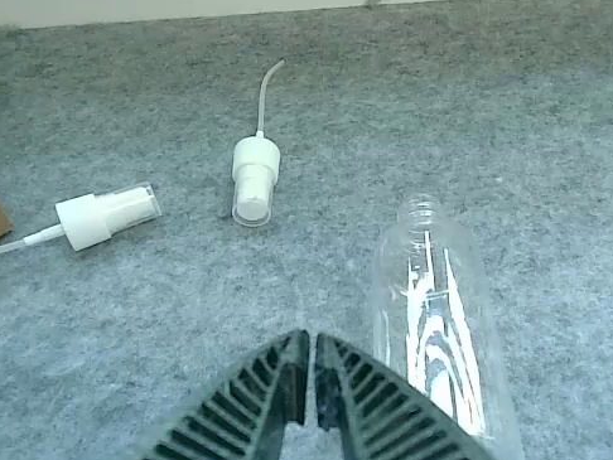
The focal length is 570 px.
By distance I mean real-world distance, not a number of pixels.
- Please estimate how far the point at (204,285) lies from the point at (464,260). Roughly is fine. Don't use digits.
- eleven centimetres
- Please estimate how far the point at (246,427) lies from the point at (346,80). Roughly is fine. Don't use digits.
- twenty-eight centimetres
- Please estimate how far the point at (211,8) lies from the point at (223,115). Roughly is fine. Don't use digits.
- thirteen centimetres
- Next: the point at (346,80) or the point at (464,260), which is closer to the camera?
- the point at (464,260)
